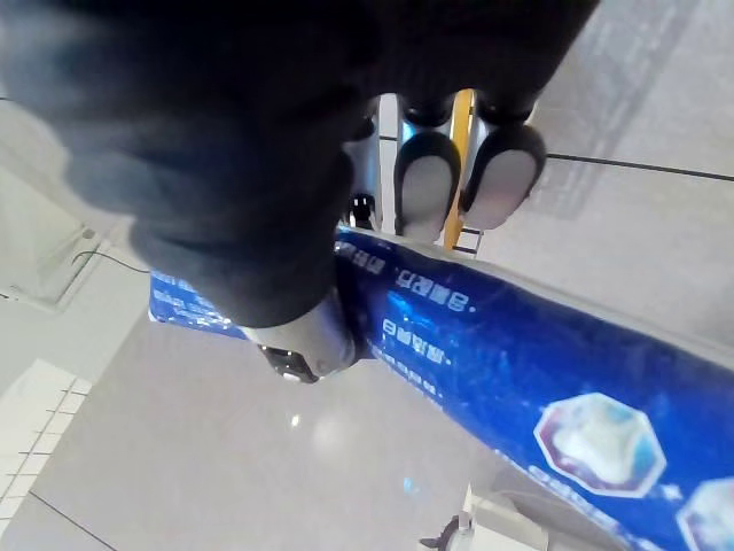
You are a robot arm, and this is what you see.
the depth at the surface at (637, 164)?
13.9 inches.
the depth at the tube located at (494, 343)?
3.0 inches.
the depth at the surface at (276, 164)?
2.0 inches.
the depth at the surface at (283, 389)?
31.6 inches.
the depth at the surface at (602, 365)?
2.6 inches.
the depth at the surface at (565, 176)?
15.4 inches.
